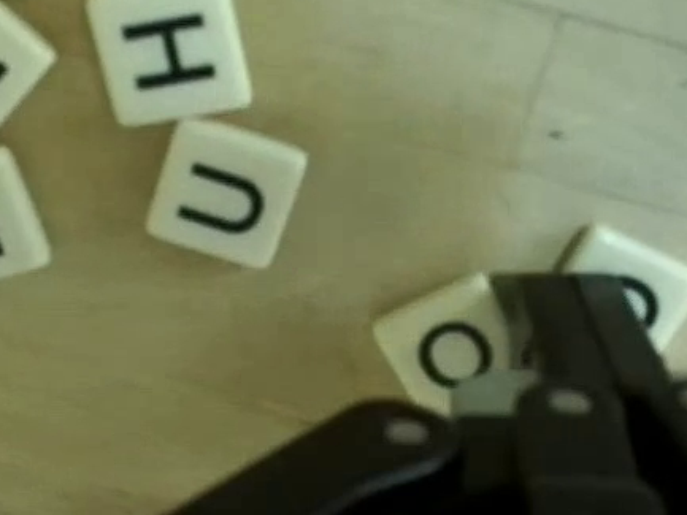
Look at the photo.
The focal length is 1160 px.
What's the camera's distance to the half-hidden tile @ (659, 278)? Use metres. 0.173 metres
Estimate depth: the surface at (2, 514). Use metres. 0.193 metres
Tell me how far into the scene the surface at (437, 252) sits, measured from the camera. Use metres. 0.172 metres
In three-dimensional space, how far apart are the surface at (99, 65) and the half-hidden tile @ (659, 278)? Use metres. 0.087 metres
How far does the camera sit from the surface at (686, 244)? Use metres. 0.171 metres
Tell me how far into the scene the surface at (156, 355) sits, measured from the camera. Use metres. 0.181 metres
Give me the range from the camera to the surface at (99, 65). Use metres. 0.161 metres
